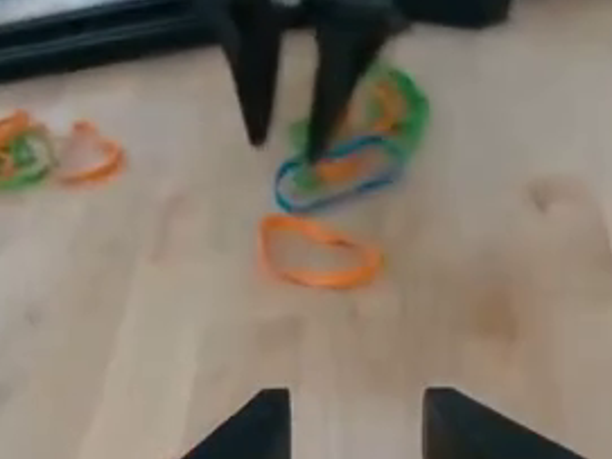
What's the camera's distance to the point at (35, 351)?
35.9 cm
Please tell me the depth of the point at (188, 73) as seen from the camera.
54.3 cm
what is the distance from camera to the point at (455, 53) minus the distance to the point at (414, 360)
17.8 cm
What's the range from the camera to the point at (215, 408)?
30.9 cm
